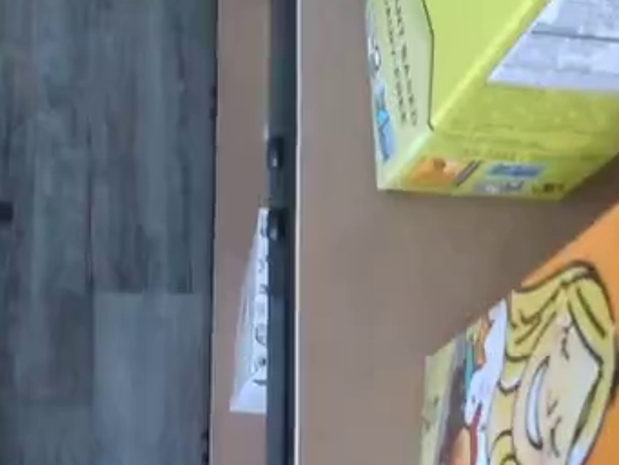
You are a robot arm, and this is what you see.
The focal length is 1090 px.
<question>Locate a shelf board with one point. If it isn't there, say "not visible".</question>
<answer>[340, 309]</answer>
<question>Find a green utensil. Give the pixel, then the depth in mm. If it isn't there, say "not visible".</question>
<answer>not visible</answer>
